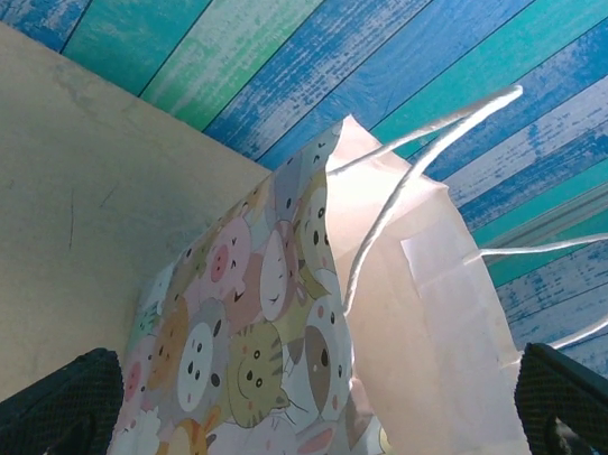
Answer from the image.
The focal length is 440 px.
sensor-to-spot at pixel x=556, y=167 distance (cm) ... 76.1
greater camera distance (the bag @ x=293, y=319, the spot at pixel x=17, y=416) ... bag @ x=293, y=319
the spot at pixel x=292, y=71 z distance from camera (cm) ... 55.8
